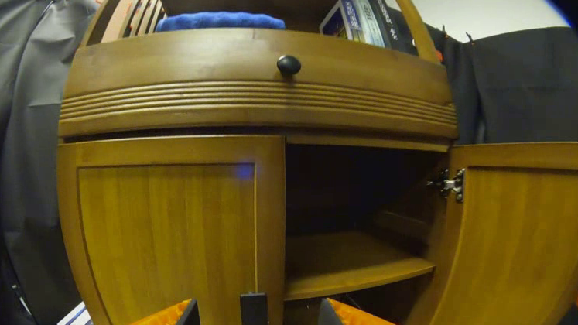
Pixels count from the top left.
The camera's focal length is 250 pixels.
Looking at this photo, what's the depth of point x=229, y=244, in cm? -> 23.9 cm.
How far away does the metal hinge sit from the point where this was shot, in cm? -> 30.1 cm.
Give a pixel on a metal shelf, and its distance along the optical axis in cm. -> Not in this picture.
Locate the dark round knob and estimate the distance from the camera (cm). -> x=289, y=65, 24.1 cm
Please determine how far apart point x=154, y=220 and the shoe cabinet near x=257, y=89 are. Measure in cm. -> 18.8 cm.
